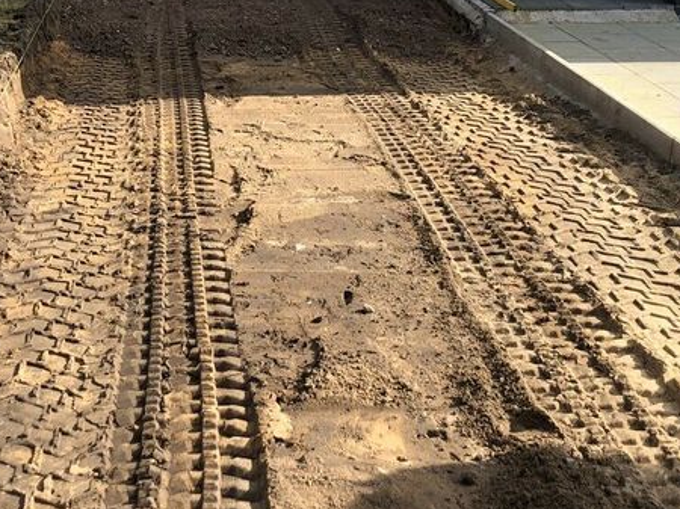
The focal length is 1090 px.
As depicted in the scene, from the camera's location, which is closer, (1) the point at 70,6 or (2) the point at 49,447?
(2) the point at 49,447

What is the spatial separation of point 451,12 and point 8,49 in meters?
4.29

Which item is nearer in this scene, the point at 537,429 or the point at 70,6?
the point at 537,429

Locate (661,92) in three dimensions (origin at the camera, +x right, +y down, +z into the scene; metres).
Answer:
(2.16, -1.09, 7.31)

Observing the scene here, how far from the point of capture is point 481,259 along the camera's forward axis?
5.21 meters

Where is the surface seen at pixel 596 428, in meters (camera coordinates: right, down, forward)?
(0.89, 0.60, 3.86)

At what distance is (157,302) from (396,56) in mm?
4855

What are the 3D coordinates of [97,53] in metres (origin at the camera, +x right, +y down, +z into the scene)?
(-2.03, -1.69, 9.07)

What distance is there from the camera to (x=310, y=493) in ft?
11.5

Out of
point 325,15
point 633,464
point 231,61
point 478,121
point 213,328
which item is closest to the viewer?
point 633,464

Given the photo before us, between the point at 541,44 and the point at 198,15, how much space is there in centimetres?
356

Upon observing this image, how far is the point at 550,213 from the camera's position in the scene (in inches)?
226

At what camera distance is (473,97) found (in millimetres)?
7926

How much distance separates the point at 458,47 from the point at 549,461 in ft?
20.4

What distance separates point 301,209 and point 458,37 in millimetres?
4436

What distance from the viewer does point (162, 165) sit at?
6.41 meters

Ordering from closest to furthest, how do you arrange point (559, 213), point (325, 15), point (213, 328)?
point (213, 328)
point (559, 213)
point (325, 15)

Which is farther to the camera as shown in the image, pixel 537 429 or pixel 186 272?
pixel 186 272

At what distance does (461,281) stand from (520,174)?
59.9 inches

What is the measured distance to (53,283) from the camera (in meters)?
4.96

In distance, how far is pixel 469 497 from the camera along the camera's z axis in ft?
11.5

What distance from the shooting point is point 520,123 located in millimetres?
7282

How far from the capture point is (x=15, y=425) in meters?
3.89
